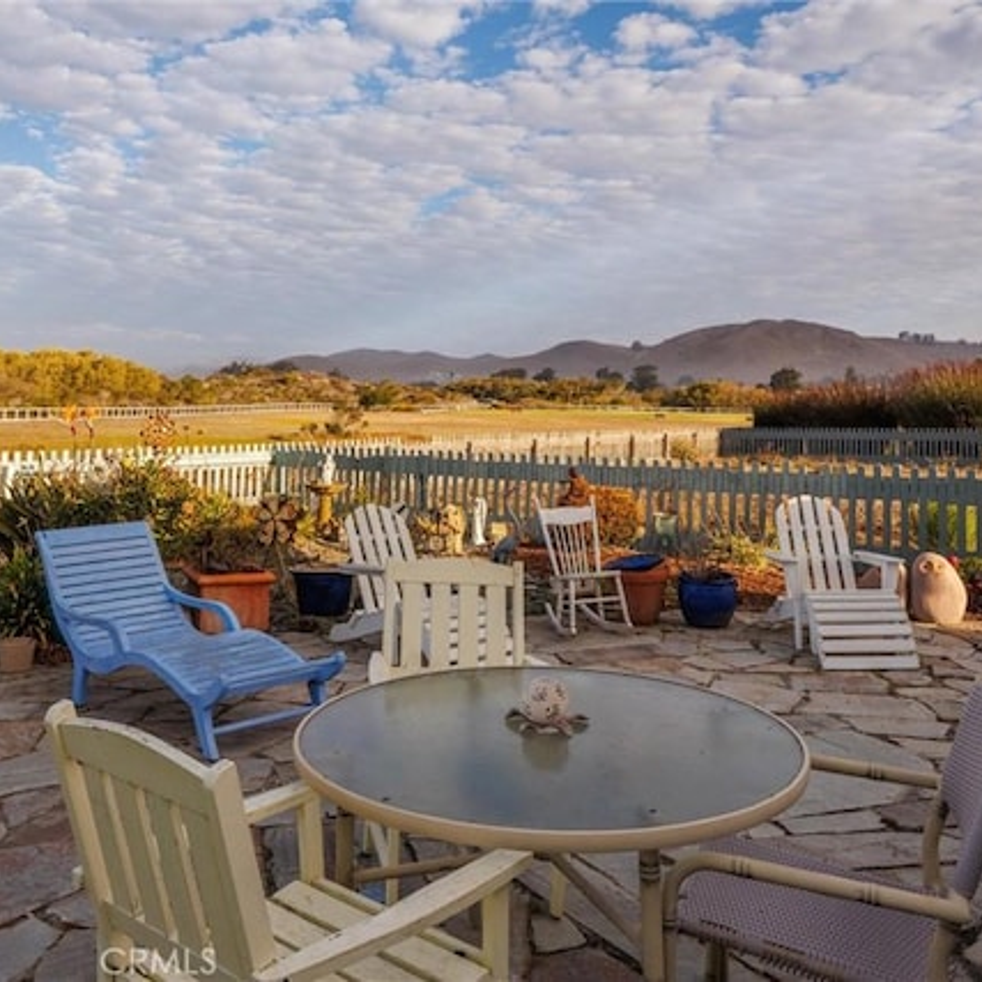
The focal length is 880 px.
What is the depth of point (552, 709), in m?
2.340
